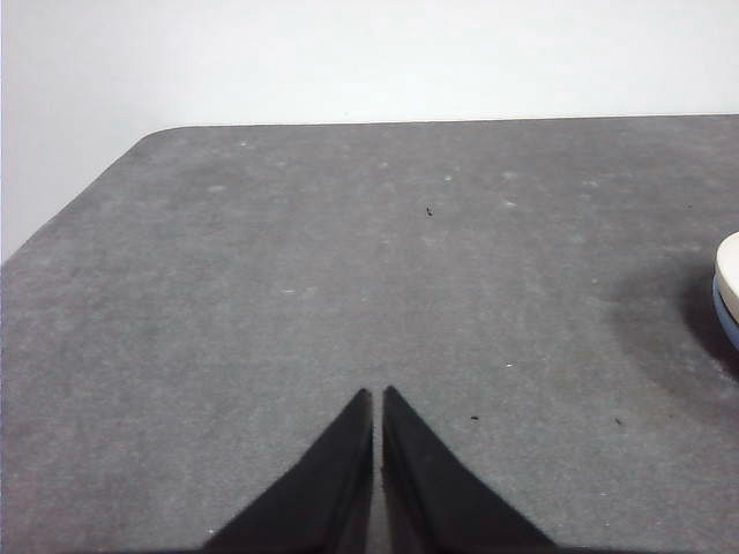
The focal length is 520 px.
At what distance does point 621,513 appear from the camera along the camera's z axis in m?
0.226

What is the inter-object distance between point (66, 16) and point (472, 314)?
606 mm

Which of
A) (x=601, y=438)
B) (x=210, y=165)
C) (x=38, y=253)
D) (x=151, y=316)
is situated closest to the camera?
(x=601, y=438)

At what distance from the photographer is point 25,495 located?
0.775 feet

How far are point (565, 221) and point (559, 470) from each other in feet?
0.873

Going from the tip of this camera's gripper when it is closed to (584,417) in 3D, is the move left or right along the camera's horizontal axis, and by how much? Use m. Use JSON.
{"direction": "right", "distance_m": 0.105}

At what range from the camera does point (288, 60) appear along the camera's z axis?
65.3 centimetres

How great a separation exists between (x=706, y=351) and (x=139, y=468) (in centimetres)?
31.7

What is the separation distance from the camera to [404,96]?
2.234ft

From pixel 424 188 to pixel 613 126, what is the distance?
1.036 ft

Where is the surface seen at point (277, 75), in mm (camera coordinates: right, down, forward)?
(-126, -255, 662)

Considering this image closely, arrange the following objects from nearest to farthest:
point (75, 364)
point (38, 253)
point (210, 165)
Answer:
point (75, 364), point (38, 253), point (210, 165)

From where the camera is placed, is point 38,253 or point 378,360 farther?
point 38,253

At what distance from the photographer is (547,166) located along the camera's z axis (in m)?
0.562

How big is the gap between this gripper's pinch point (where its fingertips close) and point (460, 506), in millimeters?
50

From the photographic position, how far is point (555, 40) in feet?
2.134

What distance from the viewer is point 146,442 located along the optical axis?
0.261m

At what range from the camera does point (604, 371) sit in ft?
0.981

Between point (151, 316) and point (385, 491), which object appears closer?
point (385, 491)

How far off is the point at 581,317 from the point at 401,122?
440 millimetres

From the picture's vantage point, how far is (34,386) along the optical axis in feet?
0.965

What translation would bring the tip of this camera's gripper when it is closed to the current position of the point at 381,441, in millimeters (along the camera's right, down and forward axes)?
(1, 51, 135)

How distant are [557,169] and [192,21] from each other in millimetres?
458

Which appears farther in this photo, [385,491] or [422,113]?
[422,113]

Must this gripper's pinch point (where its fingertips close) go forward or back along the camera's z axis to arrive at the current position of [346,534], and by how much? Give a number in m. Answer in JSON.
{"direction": "back", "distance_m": 0.037}

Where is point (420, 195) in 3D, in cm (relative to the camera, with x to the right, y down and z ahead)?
(4.1, -7.9, 50.6)

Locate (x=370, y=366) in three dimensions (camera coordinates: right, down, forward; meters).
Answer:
(-0.005, 0.052, 0.305)
